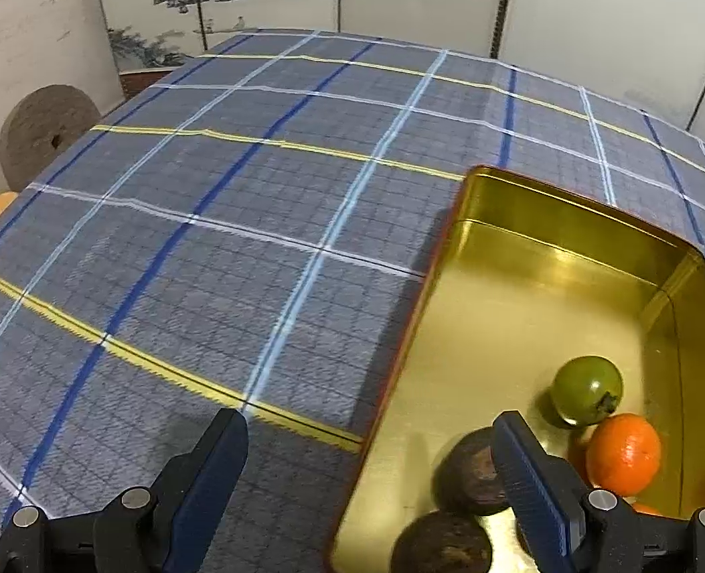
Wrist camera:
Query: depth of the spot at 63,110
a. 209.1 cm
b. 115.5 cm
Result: b
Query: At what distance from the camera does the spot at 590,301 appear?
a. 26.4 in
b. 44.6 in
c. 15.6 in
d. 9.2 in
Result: d
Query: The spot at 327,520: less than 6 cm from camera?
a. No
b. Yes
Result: a
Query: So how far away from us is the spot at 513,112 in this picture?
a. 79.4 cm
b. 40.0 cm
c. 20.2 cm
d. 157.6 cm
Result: b
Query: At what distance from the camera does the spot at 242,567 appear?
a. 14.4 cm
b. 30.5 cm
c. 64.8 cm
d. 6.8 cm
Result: a
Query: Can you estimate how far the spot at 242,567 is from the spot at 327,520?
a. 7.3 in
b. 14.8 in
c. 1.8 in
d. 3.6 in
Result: c
